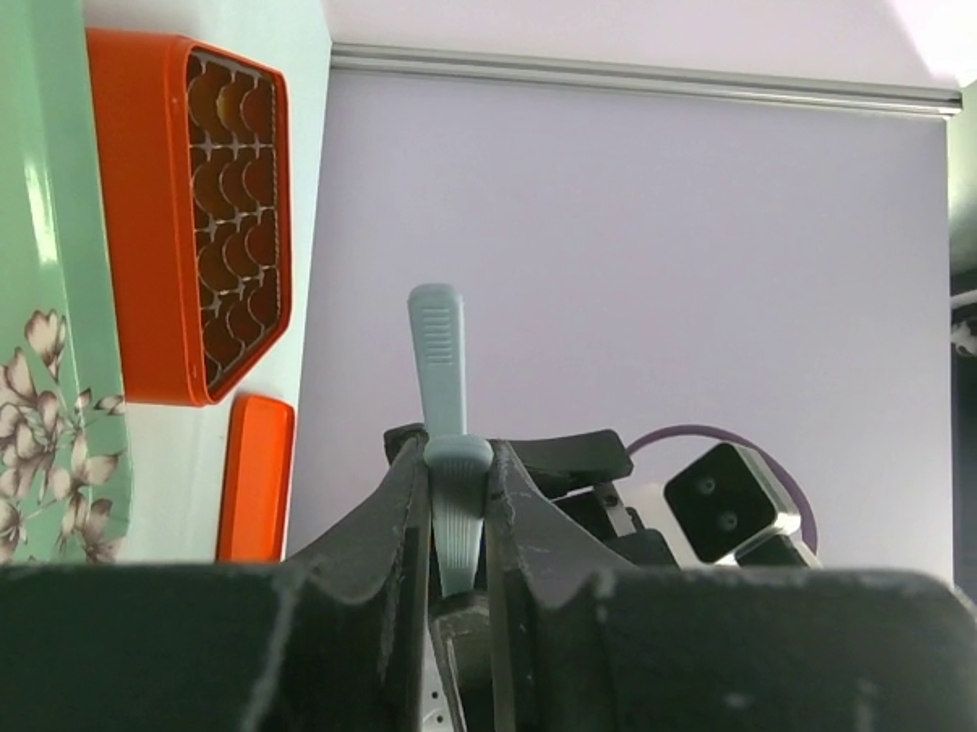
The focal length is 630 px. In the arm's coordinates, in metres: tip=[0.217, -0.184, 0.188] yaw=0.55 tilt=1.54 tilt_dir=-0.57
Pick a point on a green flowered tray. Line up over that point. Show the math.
Green flowered tray: pixel (36, 480)
Spot straight below the gripper: left of the picture
Gap right in the picture: about -0.093 m, after correcting for the viewing angle (in raw pixels, the point is right of the landing spot)
Gap up in the picture: about -0.105 m
Picture right, in the arm's axes = (cos(yaw), sin(yaw)) = (cos(0.55), sin(0.55)) = (0.853, 0.523)
Picture up, in the arm's axes = (-sin(yaw), cos(yaw)) = (-0.523, 0.853)
Move = gap right * picture right + gap up * picture up = -0.093 * (0.853, 0.523) + (-0.105) * (-0.523, 0.853) = (-0.024, -0.138) m
New position = tip + move = (0.217, -0.184) + (-0.024, -0.138) = (0.193, -0.322) m
Length of the move = sqrt((-0.024)^2 + (-0.138)^2) = 0.140 m
Lined up to begin with (within 0.02 m)? 0.140 >= 0.02, so no
